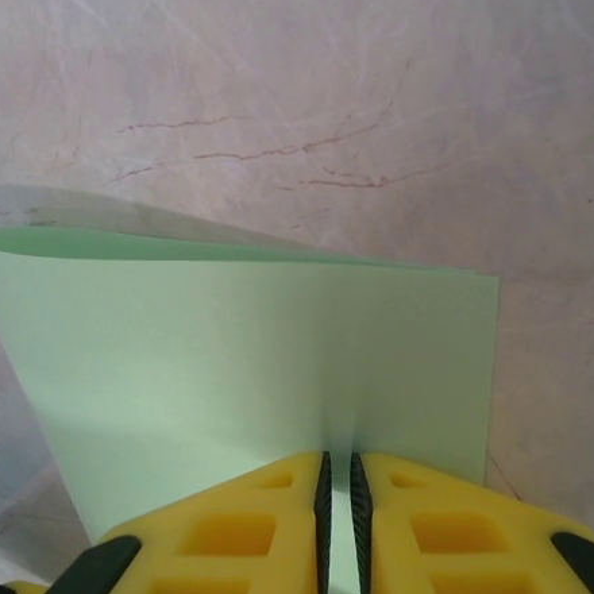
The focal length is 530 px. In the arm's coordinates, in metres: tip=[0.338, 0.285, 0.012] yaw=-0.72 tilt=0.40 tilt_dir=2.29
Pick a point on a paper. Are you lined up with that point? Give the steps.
Paper: pixel (180, 365)
Where the gripper would land: (342, 478)
Error right in the picture ≈ -0.030 m
Error up in the picture ≈ 0.018 m
Picture right, in the arm's axes = (cos(yaw), sin(yaw)) = (cos(-0.72), sin(-0.72)) = (0.752, -0.659)
Picture up, in the arm's axes = (-sin(yaw), cos(yaw)) = (0.659, 0.752)
Move = error right · picture right + error up · picture up = -0.030 · (0.752, -0.659) + 0.018 · (0.659, 0.752) = (-0.011, 0.033) m
Target = tip + move = (0.338, 0.285) + (-0.011, 0.033) = (0.327, 0.318) m
Distance to move = √((-0.011)² + 0.033²) = 0.035 m
Lined up (within 0.02 m)? 0.035 ≥ 0.02, so no
